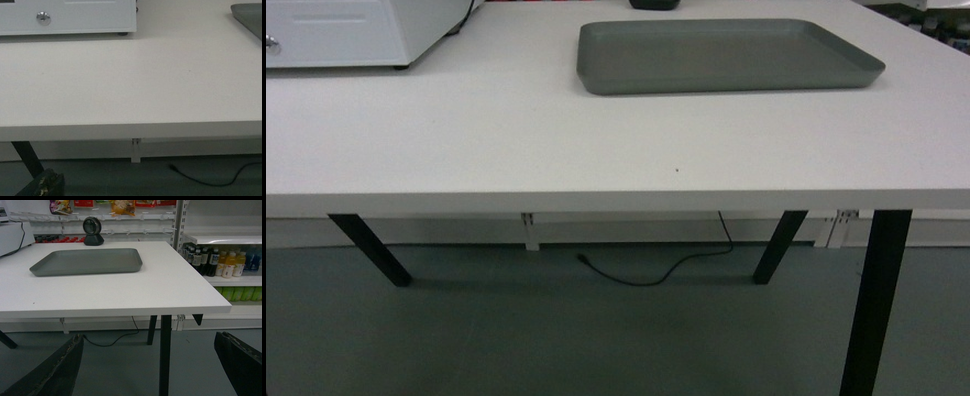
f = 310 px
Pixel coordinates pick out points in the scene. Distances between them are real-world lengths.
The point at (177, 117) lies at a distance from the point at (241, 177) of about 107.3 cm.
The point at (48, 135) lies at a distance from the point at (78, 15) of about 25.3 cm.
The point at (154, 95) lies at a distance from the point at (165, 108) of about 3.3 cm.
